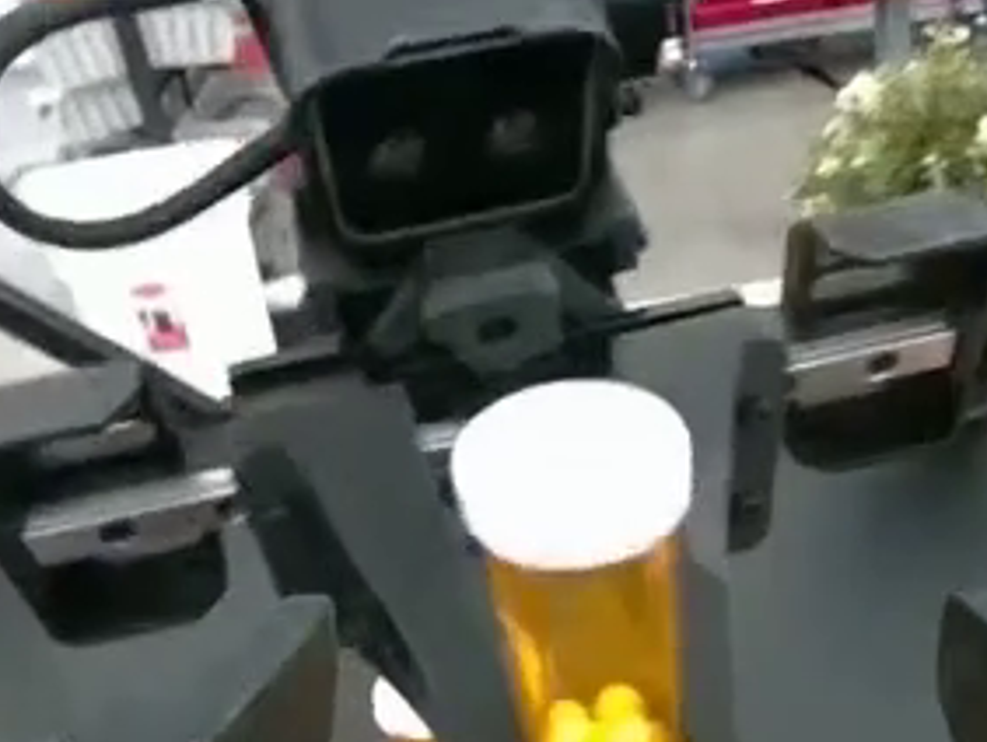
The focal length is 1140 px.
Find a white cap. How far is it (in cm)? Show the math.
Pixel: (572, 456)
Endpoints: (453, 476), (691, 476)
Span in the image = 691 - 453 = 238 px
True span ≈ 2.6 cm
Distance = focal length · true span / span in the image = 1140 · 2.6 / 238 = 12.5 cm
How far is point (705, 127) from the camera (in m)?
4.088
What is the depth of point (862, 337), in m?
0.208
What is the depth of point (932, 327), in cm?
20.7
